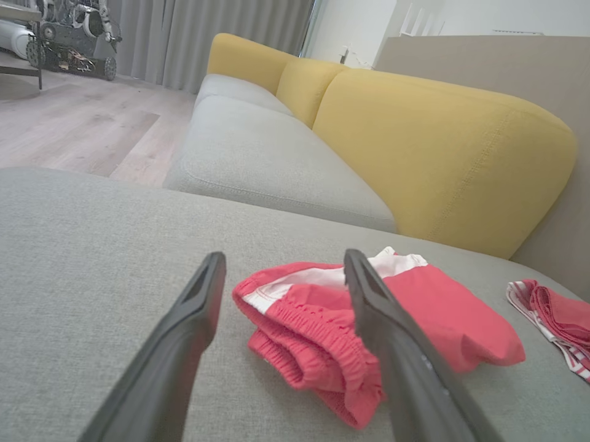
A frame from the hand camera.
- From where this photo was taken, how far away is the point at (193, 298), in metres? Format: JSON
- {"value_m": 0.081}
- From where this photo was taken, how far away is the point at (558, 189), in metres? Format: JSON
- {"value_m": 0.718}
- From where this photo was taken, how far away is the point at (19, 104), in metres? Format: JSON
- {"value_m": 1.541}
